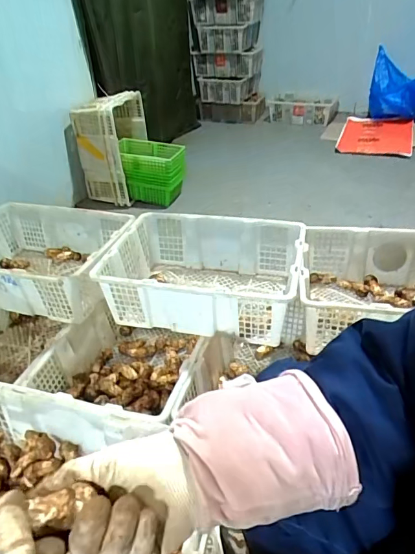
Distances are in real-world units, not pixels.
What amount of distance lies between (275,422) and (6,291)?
3.137ft

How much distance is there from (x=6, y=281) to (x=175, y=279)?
1.497ft

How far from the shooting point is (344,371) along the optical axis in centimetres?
35.1

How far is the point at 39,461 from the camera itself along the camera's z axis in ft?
1.96

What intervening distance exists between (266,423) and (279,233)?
877 millimetres

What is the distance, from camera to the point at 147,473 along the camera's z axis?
31.0cm

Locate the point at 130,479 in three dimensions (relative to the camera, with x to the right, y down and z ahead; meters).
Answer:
(-0.057, 0.150, 0.306)

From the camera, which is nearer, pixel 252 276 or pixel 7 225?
pixel 252 276

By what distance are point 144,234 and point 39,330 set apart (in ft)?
1.54

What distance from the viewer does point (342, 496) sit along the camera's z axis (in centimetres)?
32.9

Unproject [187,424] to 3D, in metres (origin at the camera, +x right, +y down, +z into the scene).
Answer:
(-0.017, 0.124, 0.345)

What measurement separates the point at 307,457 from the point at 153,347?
92.0cm

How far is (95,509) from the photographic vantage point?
0.879ft

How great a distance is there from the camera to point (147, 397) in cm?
103.9

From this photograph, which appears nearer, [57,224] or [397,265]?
[397,265]

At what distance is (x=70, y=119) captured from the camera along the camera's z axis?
82.76 inches

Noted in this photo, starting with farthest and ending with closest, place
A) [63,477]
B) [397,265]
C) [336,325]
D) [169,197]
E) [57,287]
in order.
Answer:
[169,197], [397,265], [57,287], [336,325], [63,477]

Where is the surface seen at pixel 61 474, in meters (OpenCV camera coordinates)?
(-0.108, 0.146, 0.306)

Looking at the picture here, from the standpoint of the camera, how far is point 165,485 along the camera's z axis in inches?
12.30

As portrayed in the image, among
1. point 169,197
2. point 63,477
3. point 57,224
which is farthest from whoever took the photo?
point 169,197

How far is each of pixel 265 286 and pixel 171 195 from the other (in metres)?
1.06

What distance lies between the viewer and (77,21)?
1.87 m

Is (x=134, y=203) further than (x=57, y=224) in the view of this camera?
Yes
